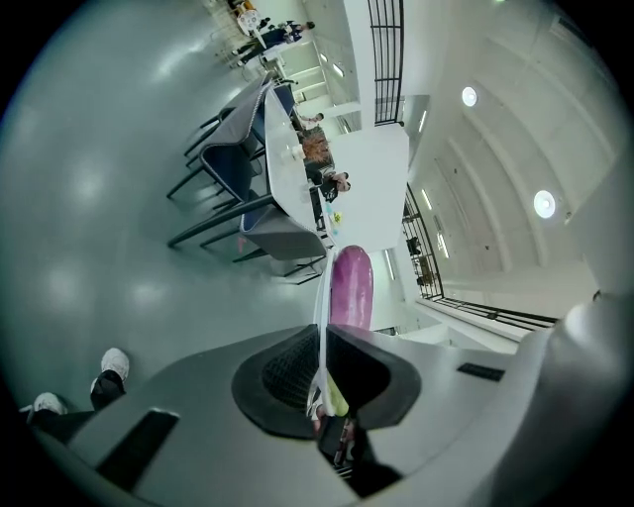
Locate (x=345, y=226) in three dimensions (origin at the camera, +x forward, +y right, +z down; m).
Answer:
(3.965, 0.693, -0.726)

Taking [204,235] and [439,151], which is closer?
[204,235]

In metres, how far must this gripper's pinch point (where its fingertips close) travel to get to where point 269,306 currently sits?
1.793

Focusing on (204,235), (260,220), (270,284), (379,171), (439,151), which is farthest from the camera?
(439,151)

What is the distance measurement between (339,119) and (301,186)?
786.7 cm

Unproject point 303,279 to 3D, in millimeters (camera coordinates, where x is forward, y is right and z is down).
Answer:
(2983, -320, 538)

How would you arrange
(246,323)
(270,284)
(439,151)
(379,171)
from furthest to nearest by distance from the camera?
(439,151), (379,171), (270,284), (246,323)

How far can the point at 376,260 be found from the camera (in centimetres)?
636.5

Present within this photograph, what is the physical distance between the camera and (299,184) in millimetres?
1028

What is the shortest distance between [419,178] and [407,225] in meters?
4.268

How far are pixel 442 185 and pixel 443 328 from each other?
6.968m

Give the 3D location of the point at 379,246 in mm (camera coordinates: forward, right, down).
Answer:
(3804, 1597, -188)

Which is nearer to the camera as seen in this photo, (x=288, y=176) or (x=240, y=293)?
(x=288, y=176)

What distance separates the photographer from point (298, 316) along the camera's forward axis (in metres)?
2.355

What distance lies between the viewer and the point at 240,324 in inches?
46.43

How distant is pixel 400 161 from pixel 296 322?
513.0 centimetres

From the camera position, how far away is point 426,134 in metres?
4.438

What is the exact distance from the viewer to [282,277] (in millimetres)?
2195

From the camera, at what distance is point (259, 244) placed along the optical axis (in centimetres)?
92.4

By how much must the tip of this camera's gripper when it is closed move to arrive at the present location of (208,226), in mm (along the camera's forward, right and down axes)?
(566, -589, -195)

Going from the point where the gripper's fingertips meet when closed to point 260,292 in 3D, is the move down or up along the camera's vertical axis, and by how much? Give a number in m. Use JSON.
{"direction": "down", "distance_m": 0.390}

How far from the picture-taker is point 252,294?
1.448m

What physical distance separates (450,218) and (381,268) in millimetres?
4411

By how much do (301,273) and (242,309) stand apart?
1746 mm

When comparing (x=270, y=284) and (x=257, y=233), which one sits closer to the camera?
(x=257, y=233)

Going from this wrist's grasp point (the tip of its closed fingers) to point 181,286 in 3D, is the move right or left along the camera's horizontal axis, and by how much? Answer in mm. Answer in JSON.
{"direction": "left", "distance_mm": 907}

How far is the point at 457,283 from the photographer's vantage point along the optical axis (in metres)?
5.404
